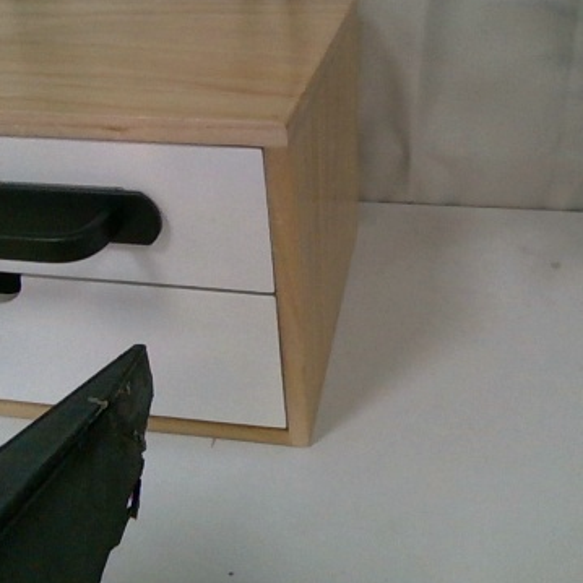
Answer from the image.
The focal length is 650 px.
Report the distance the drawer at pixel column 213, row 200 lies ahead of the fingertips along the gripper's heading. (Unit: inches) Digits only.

7.3

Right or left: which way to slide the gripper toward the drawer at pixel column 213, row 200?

left

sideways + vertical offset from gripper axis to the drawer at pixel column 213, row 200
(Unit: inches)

left: 2.8 / down: 2.9

